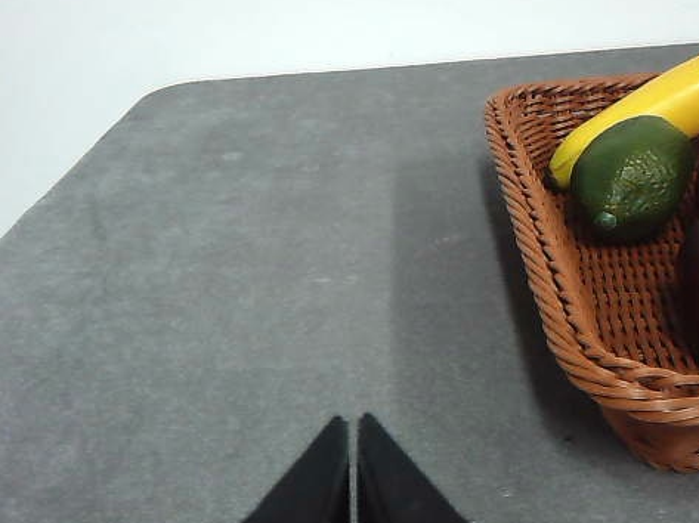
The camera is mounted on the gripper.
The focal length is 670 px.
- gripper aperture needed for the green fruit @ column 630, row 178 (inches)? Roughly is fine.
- Close to 3 inches.
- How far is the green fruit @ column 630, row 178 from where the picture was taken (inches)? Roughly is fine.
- Maybe 13 inches.
